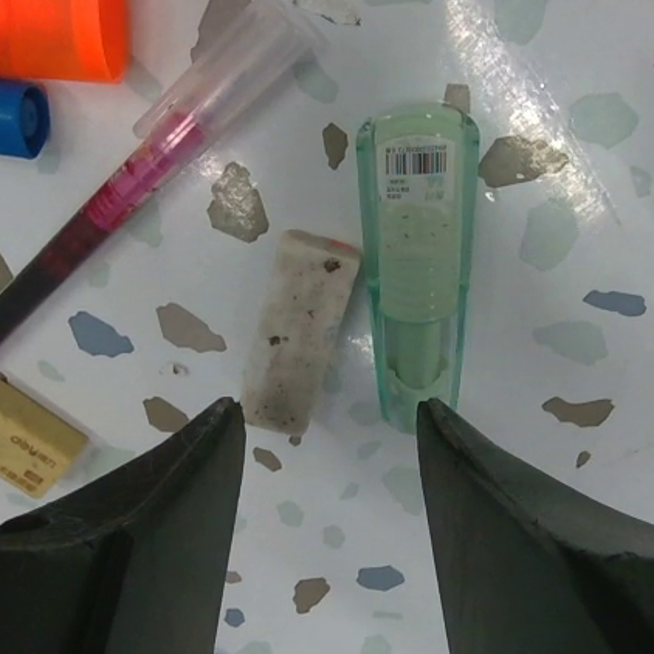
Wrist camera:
Query: From this photo, how wide is the small speckled eraser seen at (315,268)?
Result: 0.020 metres
Query: From where this photo was taken, how far away is the pink pen?
Result: 0.131 metres
